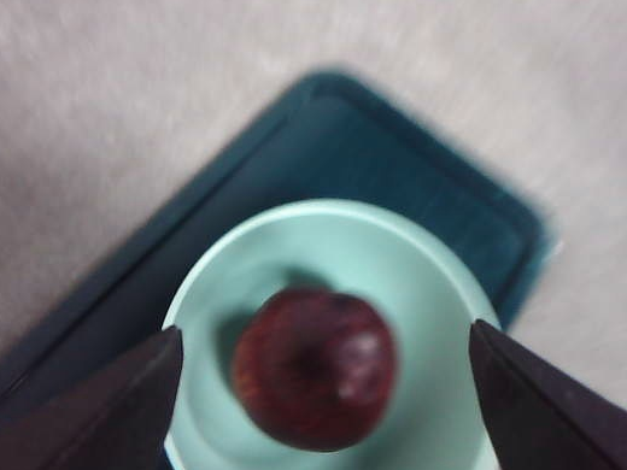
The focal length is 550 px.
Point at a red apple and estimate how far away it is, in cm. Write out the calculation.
Position in the image: (315, 357)
Opposite edges: (235, 350), (391, 387)
Span in the image = √((391 - 235)² + (387 - 350)²) = 160 px
True span ≈ 6.0 cm
Distance = focal length · true span / span in the image = 550 · 6.0 / 160 = 20.6 cm
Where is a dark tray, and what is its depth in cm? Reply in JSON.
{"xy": [332, 140], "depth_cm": 29.3}
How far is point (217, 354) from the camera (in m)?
0.24
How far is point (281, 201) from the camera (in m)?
0.27
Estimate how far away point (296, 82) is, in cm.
30.5
